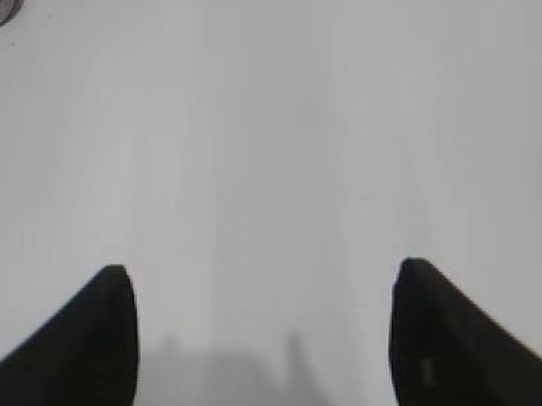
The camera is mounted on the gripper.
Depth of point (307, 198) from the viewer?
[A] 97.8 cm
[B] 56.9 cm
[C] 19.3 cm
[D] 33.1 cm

[D] 33.1 cm

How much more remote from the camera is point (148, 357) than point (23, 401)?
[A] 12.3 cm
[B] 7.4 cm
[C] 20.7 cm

[C] 20.7 cm

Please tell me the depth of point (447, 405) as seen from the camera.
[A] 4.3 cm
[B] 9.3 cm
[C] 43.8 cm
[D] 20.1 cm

[B] 9.3 cm

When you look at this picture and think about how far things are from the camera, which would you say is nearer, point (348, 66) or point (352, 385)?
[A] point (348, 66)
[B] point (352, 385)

[B] point (352, 385)

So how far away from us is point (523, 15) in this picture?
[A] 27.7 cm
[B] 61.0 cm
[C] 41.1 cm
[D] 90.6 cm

[C] 41.1 cm

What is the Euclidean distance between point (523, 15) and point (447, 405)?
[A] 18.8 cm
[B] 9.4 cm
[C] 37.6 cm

[C] 37.6 cm

